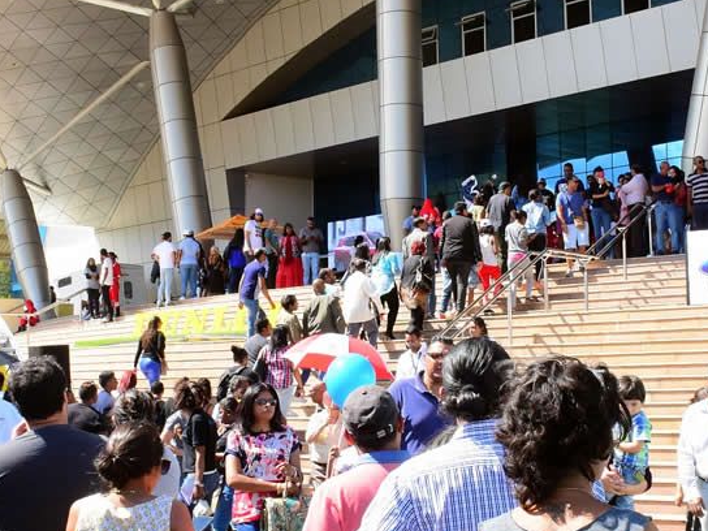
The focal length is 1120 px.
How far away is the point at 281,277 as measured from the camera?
88.3ft

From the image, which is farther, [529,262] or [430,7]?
[430,7]

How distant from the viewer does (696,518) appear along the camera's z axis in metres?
7.65

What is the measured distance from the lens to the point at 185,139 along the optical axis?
32.3 meters

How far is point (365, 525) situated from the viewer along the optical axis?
318cm

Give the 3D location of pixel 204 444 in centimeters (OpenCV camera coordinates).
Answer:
(-128, 154, 958)

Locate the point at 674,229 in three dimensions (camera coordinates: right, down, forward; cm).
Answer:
(583, -64, 2019)

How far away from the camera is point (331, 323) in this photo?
16.2 m

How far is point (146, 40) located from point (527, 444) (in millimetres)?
36373

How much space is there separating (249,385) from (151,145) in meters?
36.5

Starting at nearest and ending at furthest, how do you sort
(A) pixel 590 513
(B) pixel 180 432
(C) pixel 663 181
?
(A) pixel 590 513
(B) pixel 180 432
(C) pixel 663 181

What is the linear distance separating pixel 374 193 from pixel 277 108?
182 inches

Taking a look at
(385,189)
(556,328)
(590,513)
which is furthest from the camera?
(385,189)

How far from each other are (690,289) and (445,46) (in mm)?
20632

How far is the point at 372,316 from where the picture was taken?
16936 mm

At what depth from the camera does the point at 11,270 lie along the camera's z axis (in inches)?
3083

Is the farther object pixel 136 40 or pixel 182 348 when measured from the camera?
pixel 136 40

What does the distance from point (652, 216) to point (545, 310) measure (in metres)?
4.89

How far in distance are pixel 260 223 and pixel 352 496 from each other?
22363 millimetres

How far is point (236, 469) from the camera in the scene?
743 cm

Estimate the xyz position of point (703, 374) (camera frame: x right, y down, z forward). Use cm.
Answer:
(438, 136, 1383)

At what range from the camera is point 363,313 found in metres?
16.7

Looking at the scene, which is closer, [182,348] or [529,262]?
[529,262]
